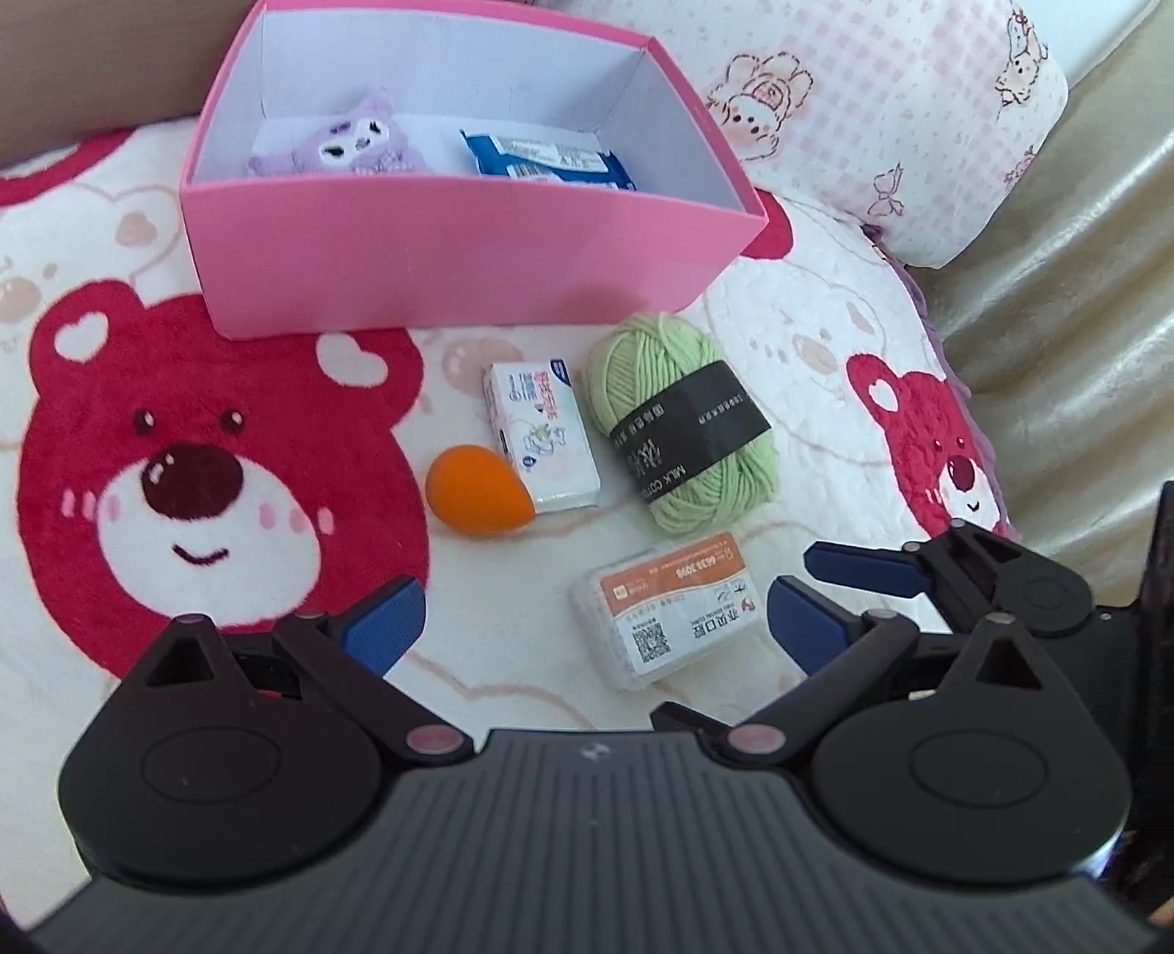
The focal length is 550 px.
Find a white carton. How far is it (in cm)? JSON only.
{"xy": [536, 419], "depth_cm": 27.6}
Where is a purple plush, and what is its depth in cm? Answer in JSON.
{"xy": [365, 140], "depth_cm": 27.0}
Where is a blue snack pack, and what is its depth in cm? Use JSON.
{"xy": [536, 160], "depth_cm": 33.9}
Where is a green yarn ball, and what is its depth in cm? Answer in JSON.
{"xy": [650, 352], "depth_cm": 26.1}
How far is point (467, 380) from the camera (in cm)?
29.0
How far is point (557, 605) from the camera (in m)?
0.257
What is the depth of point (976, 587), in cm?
16.2
